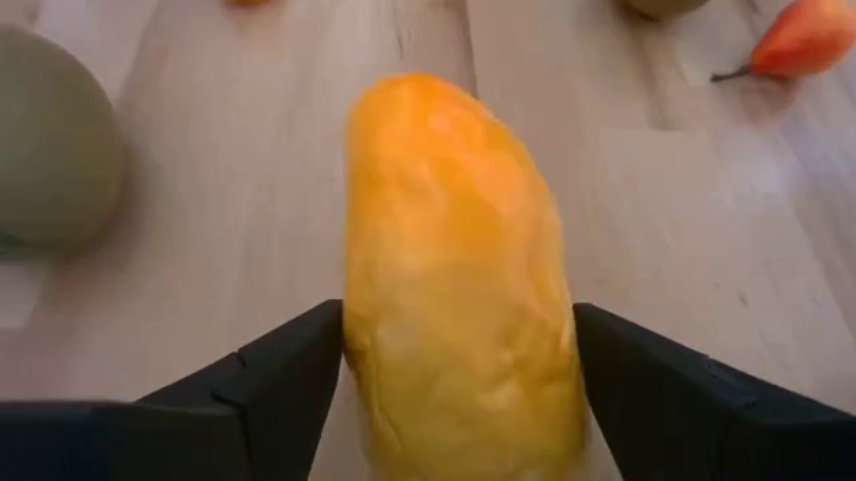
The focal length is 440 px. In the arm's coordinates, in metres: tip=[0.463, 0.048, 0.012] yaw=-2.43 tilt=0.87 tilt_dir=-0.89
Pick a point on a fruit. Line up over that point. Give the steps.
Fruit: pixel (455, 267)
Going straight down, the gripper lands at: (468, 317)
Error right in the picture ≈ -0.005 m
Error up in the picture ≈ 0.003 m
Picture right, in the arm's axes = (cos(yaw), sin(yaw)) = (cos(-2.43), sin(-2.43)) = (-0.757, -0.653)
Picture up, in the arm's axes = (-sin(yaw), cos(yaw)) = (0.653, -0.757)
Move = error right × picture right + error up × picture up = -0.005 × (-0.757, -0.653) + 0.003 × (0.653, -0.757) = (0.006, 0.001) m
New position = tip + move = (0.463, 0.048) + (0.006, 0.001) = (0.469, 0.049) m
Distance to move = √(0.006² + 0.001²) = 0.006 m
Already lined up (within 0.02 m)? 0.006 < 0.02, so yes
